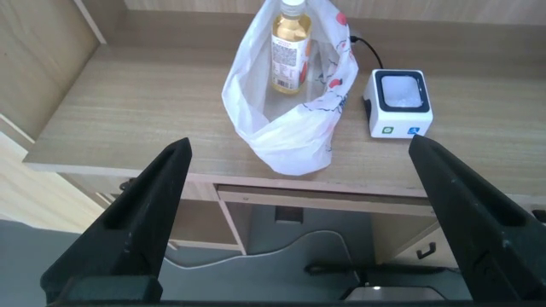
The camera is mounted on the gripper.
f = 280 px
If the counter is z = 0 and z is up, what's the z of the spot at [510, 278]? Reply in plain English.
The spot at [510, 278] is 0.335 metres above the counter.
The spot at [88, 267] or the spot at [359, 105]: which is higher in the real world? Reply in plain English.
Of the spot at [88, 267] and the spot at [359, 105], the spot at [88, 267] is higher.
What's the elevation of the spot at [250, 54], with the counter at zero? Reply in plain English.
The spot at [250, 54] is 0.118 metres above the counter.
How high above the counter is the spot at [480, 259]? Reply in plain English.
Measured up from the counter, the spot at [480, 259] is at 0.326 metres.
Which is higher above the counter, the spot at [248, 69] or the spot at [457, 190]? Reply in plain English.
The one that's higher is the spot at [457, 190].
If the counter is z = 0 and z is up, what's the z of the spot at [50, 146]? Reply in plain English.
Measured up from the counter, the spot at [50, 146] is at 0.000 metres.
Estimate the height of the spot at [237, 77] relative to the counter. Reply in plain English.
The spot at [237, 77] is 0.119 metres above the counter.
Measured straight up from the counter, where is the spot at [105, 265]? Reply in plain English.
The spot at [105, 265] is 0.340 metres above the counter.
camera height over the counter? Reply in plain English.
The camera is 0.414 metres above the counter.
